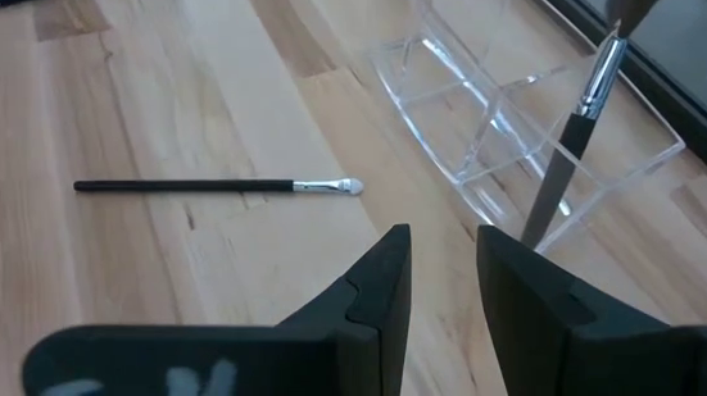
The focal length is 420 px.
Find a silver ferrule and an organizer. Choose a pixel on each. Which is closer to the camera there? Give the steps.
Silver ferrule: at (610, 58), depth ~ 16.1 cm
Organizer: at (484, 71), depth ~ 30.0 cm
Depths: 16.1 < 30.0
Answer: silver ferrule
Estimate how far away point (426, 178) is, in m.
0.239
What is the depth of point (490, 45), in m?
0.318
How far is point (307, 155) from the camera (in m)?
0.235
